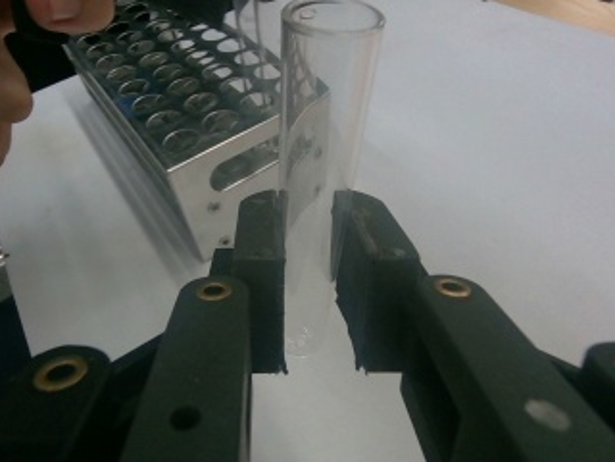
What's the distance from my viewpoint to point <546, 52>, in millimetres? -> about 365 millimetres
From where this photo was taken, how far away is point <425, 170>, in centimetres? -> about 28.8 centimetres
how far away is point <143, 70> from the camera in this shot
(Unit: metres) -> about 0.258 metres
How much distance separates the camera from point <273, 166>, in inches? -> about 9.5 inches
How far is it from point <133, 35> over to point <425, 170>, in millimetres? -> about 230 millimetres
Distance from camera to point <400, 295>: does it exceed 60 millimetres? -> yep
